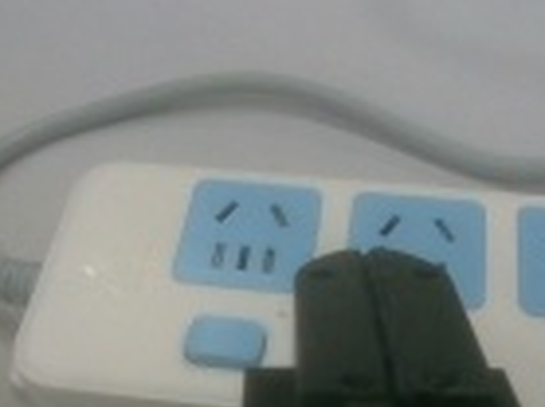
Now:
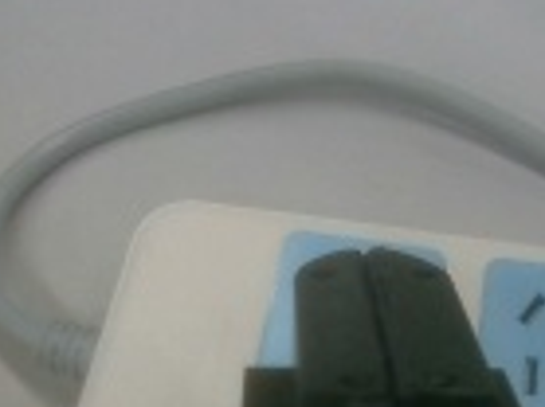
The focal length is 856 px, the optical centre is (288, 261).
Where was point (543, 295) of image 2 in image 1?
[398, 216]
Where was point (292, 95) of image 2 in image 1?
[207, 103]
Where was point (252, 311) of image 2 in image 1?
[169, 238]
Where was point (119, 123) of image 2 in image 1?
[63, 126]
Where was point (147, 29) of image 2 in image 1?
[87, 58]
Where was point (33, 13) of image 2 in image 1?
out of view
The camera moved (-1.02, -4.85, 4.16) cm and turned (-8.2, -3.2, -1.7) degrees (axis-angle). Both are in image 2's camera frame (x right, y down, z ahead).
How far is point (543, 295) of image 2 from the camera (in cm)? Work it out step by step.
In image 1: (398, 216)
Lens distortion: small
Corrected for the turn = (398, 216) rotated by (8.2, 3.2, 1.7) degrees = (453, 95)
Disparity in y = 95 - 295 = -200 px
Pixels from centre = 95 - 261 = -166 px
Depth = (focal length × move down - pixels from centre × move ahead) / disparity = (856 × (-4.85) - (-166) × 4.16) / (-200) = (-4151.6 - (-690.56)) / (-200) = -3461.04 / (-200) = 17.3 cm
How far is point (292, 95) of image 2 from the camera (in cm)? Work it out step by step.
In image 1: (207, 103)
Lens distortion: small
Corrected for the turn = (207, 103) rotated by (8.2, 3.2, 1.7) degrees = (260, -29)
Disparity in y = -29 - 95 = -124 px
Pixels from centre = -29 - 261 = -290 px
Depth = (focal length × move down - pixels from centre × move ahead) / disparity = (856 × (-4.85) - (-290) × 4.16) / (-124) = (-4151.6 - (-1206.4)) / (-124) = -2945.2 / (-124) = 23.8 cm
